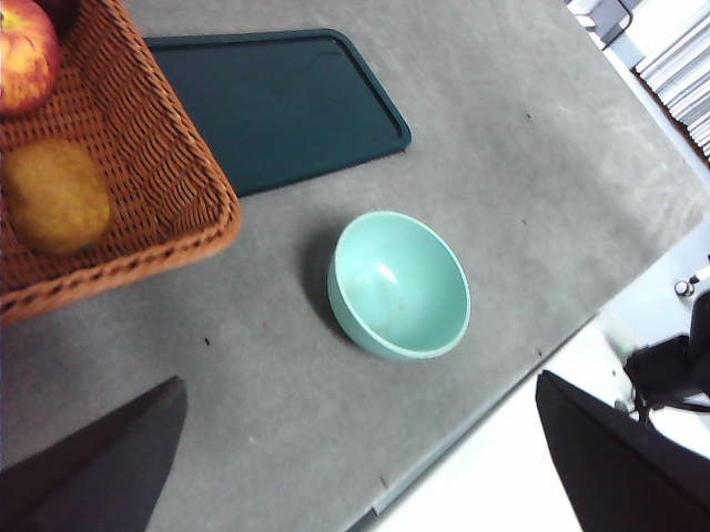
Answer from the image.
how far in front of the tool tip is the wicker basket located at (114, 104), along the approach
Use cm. Approx. 27.9 cm.
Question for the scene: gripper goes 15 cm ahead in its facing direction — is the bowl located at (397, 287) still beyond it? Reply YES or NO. YES.
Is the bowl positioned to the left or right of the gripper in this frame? Right.
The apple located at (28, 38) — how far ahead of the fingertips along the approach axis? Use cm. Approx. 22.2 cm.
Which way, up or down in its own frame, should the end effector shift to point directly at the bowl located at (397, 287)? Down.
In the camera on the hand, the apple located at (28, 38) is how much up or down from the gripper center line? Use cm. Up: 9.4 cm.
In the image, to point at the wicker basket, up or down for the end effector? Up.
